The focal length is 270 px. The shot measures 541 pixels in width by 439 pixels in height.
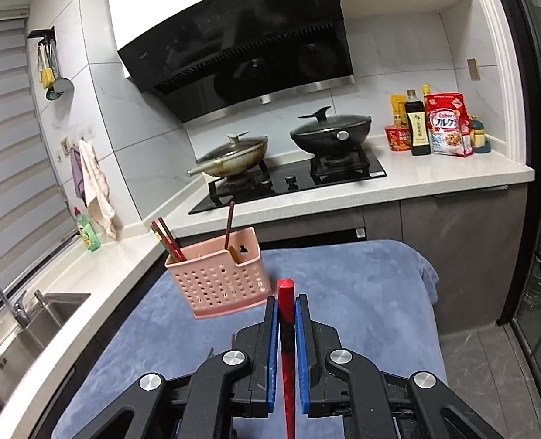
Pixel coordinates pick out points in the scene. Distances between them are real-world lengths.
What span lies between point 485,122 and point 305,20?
834 mm

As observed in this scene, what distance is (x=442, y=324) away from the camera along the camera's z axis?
940 millimetres

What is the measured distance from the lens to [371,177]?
32.90 inches

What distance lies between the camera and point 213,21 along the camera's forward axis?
0.790 meters

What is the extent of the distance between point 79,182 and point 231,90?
2.580 feet

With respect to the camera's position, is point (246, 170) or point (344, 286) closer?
point (344, 286)

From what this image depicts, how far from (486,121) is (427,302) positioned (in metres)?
0.932

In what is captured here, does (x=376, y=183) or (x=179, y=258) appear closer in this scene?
(x=179, y=258)

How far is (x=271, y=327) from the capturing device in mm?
92

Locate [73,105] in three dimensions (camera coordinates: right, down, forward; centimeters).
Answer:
(-82.3, -48.8, 83.2)

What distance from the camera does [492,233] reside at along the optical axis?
2.332 feet

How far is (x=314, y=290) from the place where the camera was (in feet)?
1.750

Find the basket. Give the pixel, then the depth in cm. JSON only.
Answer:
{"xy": [220, 281], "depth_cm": 51.1}

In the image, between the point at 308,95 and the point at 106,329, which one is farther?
the point at 308,95

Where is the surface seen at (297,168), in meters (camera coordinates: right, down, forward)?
(0.116, -0.223, 1.174)

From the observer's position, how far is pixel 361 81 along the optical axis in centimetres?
111.2

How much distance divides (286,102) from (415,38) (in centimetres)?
73.6

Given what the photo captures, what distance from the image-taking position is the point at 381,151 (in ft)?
3.692

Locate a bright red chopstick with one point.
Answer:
[286,364]
